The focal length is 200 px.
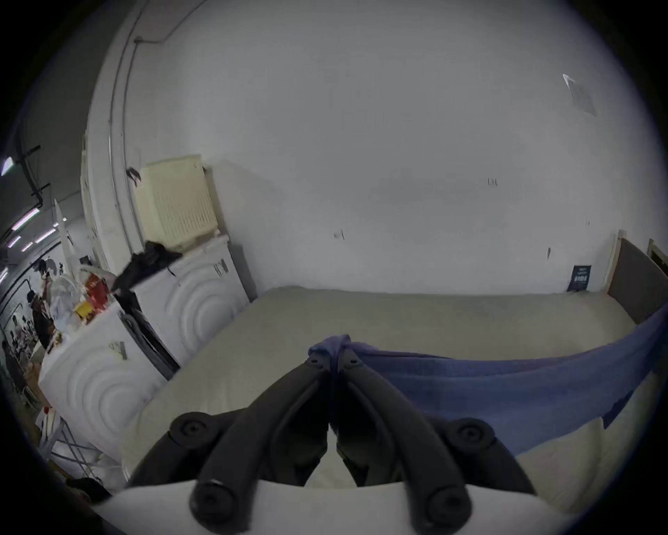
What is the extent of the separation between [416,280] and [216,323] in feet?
3.194

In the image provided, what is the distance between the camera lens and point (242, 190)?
2.953 feet

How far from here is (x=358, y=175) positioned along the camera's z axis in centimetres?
69.8

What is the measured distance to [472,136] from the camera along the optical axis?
0.478 meters

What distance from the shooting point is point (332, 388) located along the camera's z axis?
90mm

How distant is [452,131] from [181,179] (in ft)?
3.881

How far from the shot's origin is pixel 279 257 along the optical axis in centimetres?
101.2

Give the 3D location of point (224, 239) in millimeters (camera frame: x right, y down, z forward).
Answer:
(-576, -153, 920)

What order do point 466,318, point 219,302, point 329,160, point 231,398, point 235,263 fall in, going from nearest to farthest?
point 231,398 → point 466,318 → point 329,160 → point 219,302 → point 235,263

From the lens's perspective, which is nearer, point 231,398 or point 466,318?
point 231,398

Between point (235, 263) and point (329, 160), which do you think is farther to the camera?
point (235, 263)

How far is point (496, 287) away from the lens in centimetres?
67.6

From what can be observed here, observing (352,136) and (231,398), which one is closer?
(231,398)

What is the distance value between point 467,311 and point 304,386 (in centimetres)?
72.8

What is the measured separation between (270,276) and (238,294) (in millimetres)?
211

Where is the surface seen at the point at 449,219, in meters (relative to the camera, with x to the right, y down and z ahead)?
(0.431, -0.182, 0.648)

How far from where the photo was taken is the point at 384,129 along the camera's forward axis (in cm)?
58.3

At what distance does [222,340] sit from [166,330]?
27.0 centimetres

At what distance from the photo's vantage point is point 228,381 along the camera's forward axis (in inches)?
18.74

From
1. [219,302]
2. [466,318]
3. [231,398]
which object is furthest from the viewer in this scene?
[219,302]

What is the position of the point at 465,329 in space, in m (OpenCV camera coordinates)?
(0.424, 0.197, 0.529)

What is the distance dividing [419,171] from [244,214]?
86.9 cm

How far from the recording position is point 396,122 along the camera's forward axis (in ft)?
1.826
